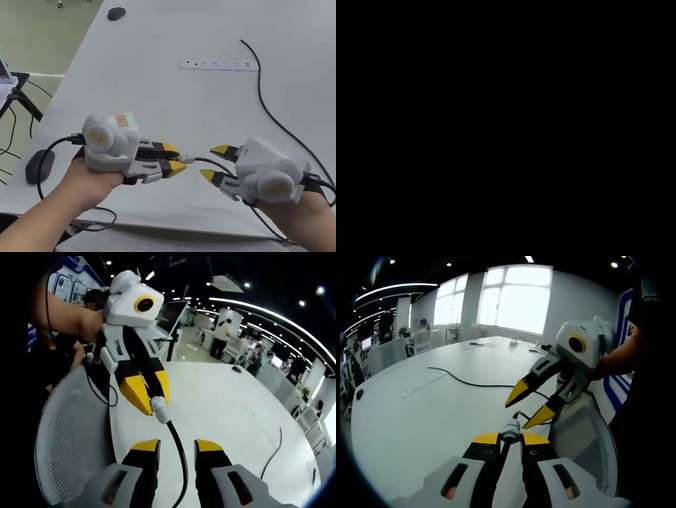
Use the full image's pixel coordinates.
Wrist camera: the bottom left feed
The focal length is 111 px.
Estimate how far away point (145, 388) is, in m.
0.12
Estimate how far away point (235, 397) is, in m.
0.52
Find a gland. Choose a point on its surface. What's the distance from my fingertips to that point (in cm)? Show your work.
Where the fingertips would meet: pixel (176, 436), depth: about 12.5 cm
Gland: pixel (161, 409), depth: about 11.7 cm
Ahead = object depth - fingertip depth = 11.7 - 12.5 = -0.8 cm
Right of the fingertips: about -1.6 cm
Down from the fingertips: about -3.7 cm
Straight-line distance = sqrt(ahead^2 + right^2 + down^2) = sqrt((-0.8)^2 + (-1.6)^2 + (-3.7)^2) = 4.1 cm
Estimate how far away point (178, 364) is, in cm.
66.7
